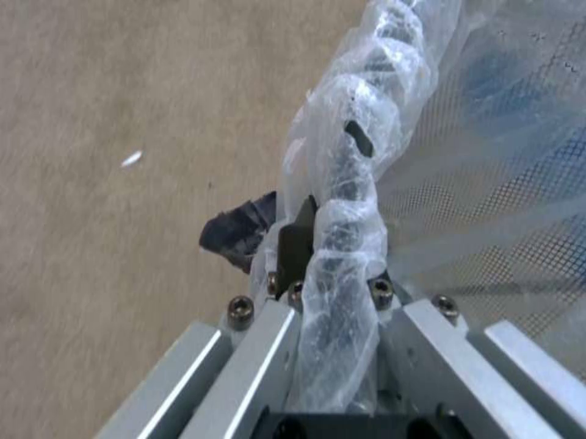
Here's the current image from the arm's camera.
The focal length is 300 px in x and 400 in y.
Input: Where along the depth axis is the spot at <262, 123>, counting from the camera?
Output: 481 mm
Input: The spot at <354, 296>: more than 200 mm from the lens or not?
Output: No
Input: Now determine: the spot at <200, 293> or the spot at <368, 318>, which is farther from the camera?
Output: The spot at <200, 293>
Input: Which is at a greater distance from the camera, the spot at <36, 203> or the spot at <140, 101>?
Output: The spot at <140, 101>
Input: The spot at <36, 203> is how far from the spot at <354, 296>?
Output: 454 mm
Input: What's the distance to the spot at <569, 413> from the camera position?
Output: 62 mm
